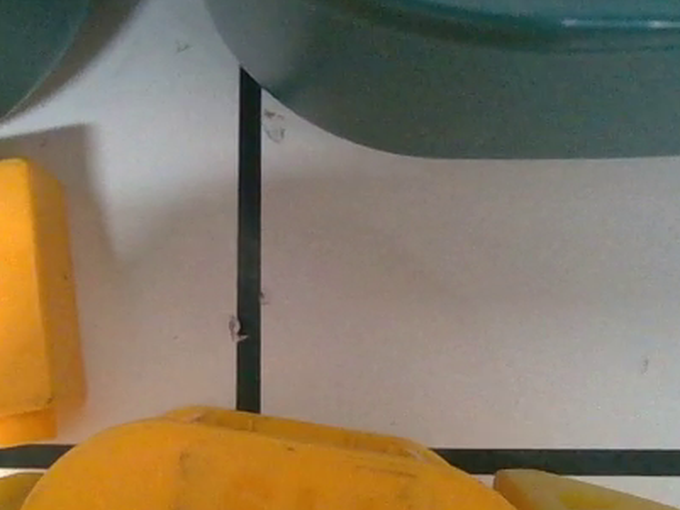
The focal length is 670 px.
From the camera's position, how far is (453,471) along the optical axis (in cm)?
7.4

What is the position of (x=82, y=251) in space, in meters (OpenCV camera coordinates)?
(-0.044, -0.001, 0.109)

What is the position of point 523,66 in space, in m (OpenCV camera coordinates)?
(0.017, -0.018, 0.065)

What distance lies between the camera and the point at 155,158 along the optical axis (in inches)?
4.47

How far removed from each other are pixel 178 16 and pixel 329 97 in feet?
0.156

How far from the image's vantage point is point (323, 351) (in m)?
0.109

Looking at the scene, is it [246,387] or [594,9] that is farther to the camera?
[246,387]

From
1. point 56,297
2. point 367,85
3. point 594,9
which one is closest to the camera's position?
point 594,9

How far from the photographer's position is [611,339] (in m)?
0.111

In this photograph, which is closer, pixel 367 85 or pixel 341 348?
pixel 367 85

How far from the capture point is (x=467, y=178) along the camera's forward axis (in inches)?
4.54

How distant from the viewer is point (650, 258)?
0.374ft

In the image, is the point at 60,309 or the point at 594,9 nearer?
the point at 594,9

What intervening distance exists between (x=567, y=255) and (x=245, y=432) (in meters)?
0.066

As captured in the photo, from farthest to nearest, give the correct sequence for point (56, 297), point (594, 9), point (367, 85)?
1. point (56, 297)
2. point (367, 85)
3. point (594, 9)

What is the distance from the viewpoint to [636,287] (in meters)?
0.113

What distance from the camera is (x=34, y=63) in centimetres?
9.7

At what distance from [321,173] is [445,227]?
0.074 feet

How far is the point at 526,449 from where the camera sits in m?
0.107

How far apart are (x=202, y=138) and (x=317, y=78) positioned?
0.039m

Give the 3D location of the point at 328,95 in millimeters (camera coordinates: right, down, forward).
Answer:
(-2, -20, 87)

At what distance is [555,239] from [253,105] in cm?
5.5
